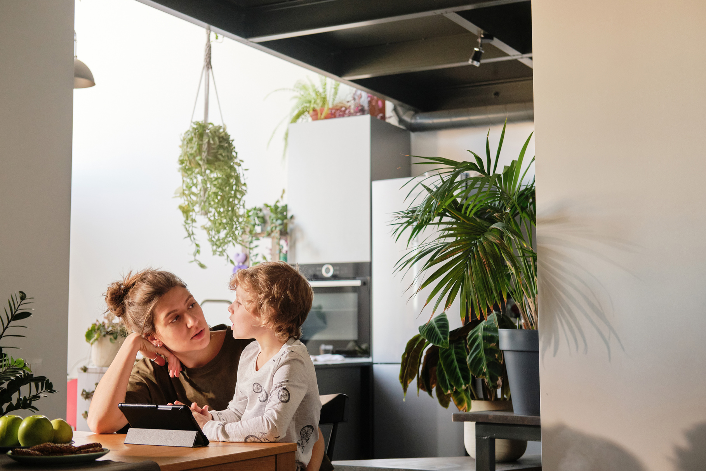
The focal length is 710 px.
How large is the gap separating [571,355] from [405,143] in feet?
9.69

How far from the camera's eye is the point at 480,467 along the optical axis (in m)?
2.65

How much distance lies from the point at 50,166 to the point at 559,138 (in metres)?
1.75

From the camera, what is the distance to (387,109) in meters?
5.25

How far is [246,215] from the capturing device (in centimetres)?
467

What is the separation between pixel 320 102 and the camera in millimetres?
5027

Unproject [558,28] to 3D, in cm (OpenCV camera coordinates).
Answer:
(72, -72, 247)

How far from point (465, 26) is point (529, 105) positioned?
1.22 m

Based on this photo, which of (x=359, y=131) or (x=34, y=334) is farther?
(x=359, y=131)

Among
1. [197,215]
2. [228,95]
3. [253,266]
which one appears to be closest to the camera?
[253,266]

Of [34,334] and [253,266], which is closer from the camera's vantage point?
[253,266]

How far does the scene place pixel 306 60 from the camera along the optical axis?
4230 millimetres

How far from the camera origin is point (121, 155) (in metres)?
5.77

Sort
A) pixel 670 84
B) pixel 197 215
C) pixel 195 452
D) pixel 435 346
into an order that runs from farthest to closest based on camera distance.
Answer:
pixel 197 215 > pixel 435 346 > pixel 670 84 > pixel 195 452

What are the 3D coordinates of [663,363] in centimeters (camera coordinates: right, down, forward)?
(98, 40, 223)

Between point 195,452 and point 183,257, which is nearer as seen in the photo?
point 195,452

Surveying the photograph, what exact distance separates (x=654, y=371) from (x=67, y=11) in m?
2.33

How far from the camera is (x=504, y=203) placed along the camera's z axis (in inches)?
111

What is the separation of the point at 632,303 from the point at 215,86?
296 cm

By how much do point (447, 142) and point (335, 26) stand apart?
1732 millimetres

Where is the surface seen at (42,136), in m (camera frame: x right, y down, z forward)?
(-1.05, -0.34, 2.39)

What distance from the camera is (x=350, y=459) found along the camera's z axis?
14.2 ft

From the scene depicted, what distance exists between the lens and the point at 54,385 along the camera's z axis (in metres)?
2.39
